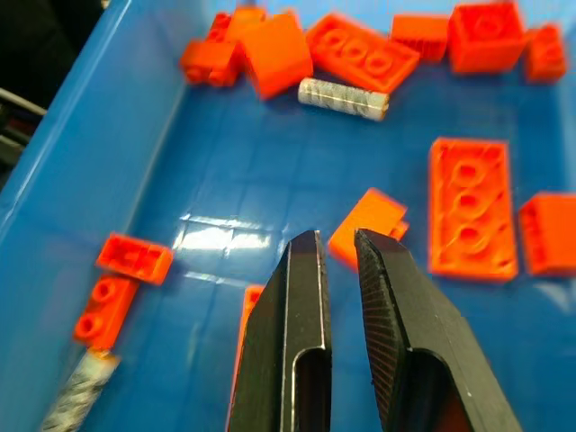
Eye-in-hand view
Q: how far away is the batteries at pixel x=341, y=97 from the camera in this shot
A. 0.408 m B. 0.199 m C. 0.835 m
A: B.
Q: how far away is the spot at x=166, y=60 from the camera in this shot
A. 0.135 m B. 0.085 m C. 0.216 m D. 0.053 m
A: C.
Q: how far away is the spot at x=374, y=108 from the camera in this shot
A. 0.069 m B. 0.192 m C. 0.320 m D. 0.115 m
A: B.
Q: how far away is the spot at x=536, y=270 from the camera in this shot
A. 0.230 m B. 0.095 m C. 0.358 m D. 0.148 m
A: D.
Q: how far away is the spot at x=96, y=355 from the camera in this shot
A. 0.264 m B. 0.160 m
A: B.
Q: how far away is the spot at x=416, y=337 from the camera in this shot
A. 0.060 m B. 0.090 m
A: A.
